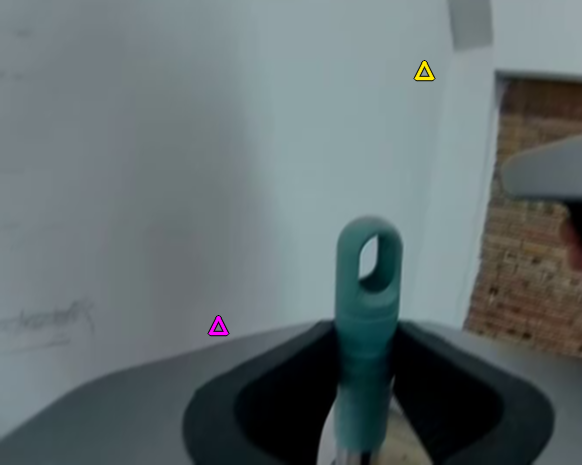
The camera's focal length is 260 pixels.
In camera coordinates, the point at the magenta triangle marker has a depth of 11.8 inches.
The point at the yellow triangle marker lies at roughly 20.5 inches from the camera.
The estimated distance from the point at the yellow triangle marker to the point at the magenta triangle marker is 27.3 inches.
